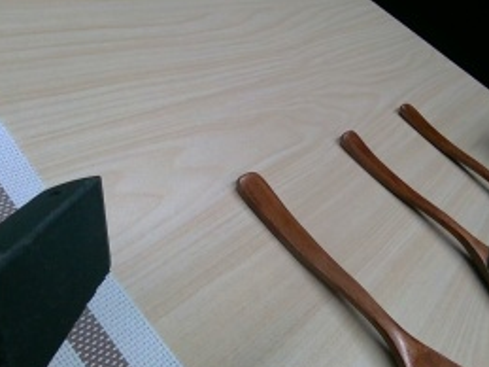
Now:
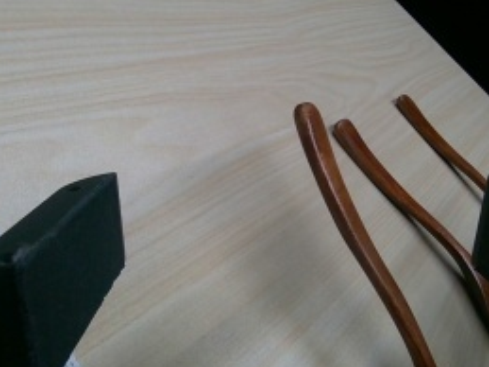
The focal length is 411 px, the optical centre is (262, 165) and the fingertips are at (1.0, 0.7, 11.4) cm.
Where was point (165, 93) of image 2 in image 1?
[195, 126]
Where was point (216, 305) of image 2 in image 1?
[250, 285]
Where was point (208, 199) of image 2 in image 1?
[238, 205]
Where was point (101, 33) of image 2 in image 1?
[140, 84]
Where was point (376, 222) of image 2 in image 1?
[384, 215]
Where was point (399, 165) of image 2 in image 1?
[404, 165]
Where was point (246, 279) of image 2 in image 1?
[272, 265]
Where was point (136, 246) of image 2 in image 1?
[184, 245]
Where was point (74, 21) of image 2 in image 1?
[119, 78]
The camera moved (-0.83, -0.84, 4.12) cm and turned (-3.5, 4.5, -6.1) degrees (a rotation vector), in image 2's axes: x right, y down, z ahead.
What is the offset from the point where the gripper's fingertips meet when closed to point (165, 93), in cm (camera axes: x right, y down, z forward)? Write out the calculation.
Same point in image 1: (195, 126)
Lens distortion: small
With the camera's turn undone = (195, 126) rotated by (3.5, -4.5, 6.1) degrees = (167, 91)
Disparity in x = 167 - 165 = 2 px, too small to triangulate
Estimated depth ~ 19.6 cm
Right of the camera = (x - centre x) * depth / focal length = (165 - 262) * 19.6 / 411 = -4.6 cm
Down from the camera = (y - centre y) * depth / focal length = (93 - 165) * 19.6 / 411 = -3.4 cm
From the fingertips = (right, down, depth) - fingertips = (-4.6, -3.4, 19.6) - (1.0, 0.7, 11.4) = (-5.6, -4.1, 8.2) cm
Between the fingers? no
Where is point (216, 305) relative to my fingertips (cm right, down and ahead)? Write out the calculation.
Same point in image 1: (250, 285)
Lens distortion: small
With the camera's turn undone = (250, 285) rotated by (3.5, -4.5, 6.1) degrees = (207, 255)
Disparity in y = 255 - 305 = -50 px
Pixels from centre = 255 - 165 = 90 px
Depth = (focal length * move down - pixels from centre * move ahead) / disparity = (411 * (-0.84) - 90 * 4.12) / (-50) = (-345.24 - 370.8) / (-50) = -716.04 / (-50) = 14.3 cm
Right of the camera = (x - centre x) * depth / focal length = (216 - 262) * 14.3 / 411 = -1.6 cm
Down from the camera = (y - centre y) * depth / focal length = (305 - 165) * 14.3 / 411 = 4.9 cm
From the fingertips = (right, down, depth) - fingertips = (-1.6, 4.9, 14.3) - (1.0, 0.7, 11.4) = (-2.6, 4.2, 2.9) cm
Between the fingers? no
